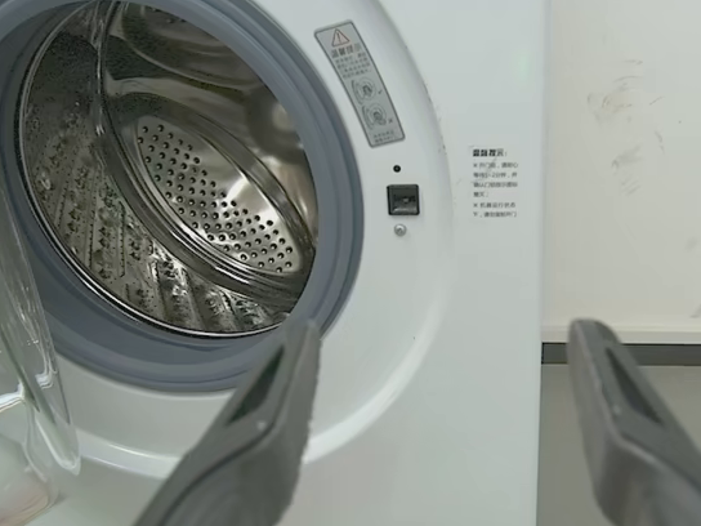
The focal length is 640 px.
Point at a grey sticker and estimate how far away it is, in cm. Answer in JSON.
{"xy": [342, 43], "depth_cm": 41.2}
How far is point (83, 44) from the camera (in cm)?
72.3
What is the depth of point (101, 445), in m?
0.584
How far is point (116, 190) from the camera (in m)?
0.840
